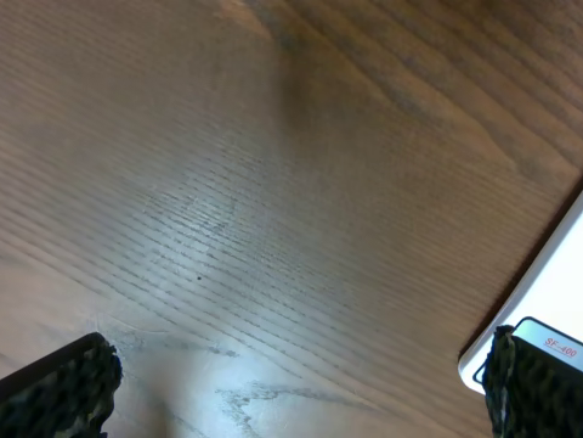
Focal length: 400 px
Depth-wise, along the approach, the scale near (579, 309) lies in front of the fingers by 11.3 cm.
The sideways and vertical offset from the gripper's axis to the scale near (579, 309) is 16.3 cm to the right and 7.6 cm down.
